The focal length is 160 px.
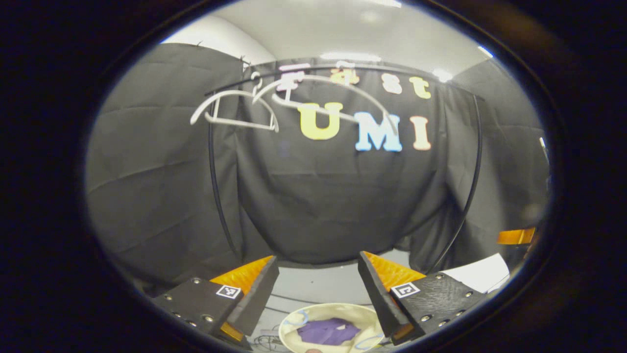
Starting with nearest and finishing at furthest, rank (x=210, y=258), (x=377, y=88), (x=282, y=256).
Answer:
(x=210, y=258)
(x=377, y=88)
(x=282, y=256)

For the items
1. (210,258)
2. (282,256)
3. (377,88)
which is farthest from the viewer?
(282,256)

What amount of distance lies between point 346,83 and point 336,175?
2.826 feet

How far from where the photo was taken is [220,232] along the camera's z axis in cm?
93.3

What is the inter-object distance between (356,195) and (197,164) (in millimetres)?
1113

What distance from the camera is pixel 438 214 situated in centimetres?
95.0

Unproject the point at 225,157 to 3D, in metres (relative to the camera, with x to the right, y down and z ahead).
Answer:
(-0.641, -0.176, 0.996)

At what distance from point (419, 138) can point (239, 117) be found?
1450mm

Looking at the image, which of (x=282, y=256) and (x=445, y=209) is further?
(x=282, y=256)

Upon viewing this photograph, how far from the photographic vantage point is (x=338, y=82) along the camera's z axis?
1.029 metres

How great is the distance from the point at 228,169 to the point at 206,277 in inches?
38.04

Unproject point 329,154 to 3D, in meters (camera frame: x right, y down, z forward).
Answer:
(0.111, -0.194, 1.083)

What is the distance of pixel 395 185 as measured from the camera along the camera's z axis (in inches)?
41.18

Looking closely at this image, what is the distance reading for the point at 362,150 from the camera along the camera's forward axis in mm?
1054

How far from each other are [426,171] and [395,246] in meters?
0.817

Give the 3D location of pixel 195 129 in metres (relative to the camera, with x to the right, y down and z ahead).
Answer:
(-0.782, -0.371, 0.770)

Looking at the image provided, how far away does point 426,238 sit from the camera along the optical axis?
99.0 centimetres

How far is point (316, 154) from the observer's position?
109.4 cm

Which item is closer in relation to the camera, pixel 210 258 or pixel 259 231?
pixel 210 258

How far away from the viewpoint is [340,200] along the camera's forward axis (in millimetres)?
1078

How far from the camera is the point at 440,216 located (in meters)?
0.930

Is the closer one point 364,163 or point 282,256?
point 364,163

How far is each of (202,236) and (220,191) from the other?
1.272 ft
